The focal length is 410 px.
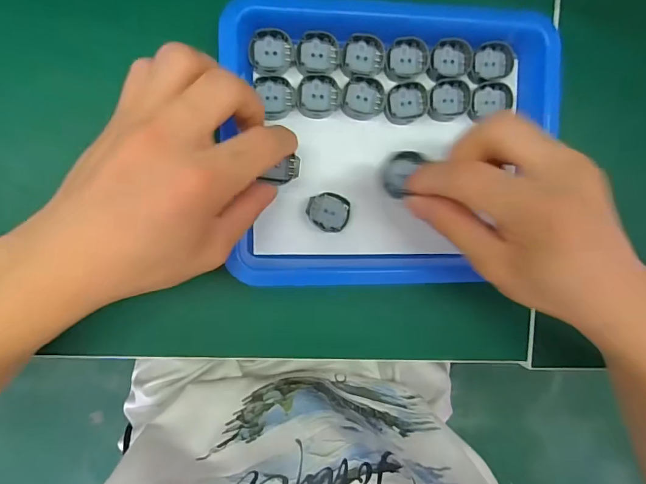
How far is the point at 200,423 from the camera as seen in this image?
0.307 metres

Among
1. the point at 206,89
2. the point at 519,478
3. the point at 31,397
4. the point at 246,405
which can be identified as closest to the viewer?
the point at 206,89

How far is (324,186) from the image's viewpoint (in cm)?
27.2

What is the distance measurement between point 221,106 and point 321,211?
106mm

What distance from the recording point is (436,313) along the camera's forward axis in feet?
1.025

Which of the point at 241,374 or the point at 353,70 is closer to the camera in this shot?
the point at 353,70

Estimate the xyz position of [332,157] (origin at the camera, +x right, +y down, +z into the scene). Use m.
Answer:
(0.006, -0.057, 0.275)

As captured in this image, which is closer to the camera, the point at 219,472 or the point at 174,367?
the point at 219,472

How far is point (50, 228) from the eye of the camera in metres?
0.177

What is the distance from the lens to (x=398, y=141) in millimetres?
281

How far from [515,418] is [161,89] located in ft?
3.831

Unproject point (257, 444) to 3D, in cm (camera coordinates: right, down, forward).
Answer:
(-4.6, 14.1, 28.4)

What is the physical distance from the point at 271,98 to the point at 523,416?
3.594ft

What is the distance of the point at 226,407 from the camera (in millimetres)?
313

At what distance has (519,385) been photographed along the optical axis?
3.479 ft

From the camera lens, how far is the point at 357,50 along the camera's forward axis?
26.6 centimetres

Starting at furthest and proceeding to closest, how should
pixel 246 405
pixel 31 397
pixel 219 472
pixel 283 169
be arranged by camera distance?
1. pixel 31 397
2. pixel 246 405
3. pixel 219 472
4. pixel 283 169

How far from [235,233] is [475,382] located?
109.5cm

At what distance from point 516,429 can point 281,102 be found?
1.107 metres

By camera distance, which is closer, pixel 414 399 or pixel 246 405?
pixel 246 405

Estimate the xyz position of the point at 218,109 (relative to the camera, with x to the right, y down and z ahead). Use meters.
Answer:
(-0.047, -0.059, 0.182)

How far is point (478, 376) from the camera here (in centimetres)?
112.2

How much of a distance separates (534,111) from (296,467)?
283 millimetres
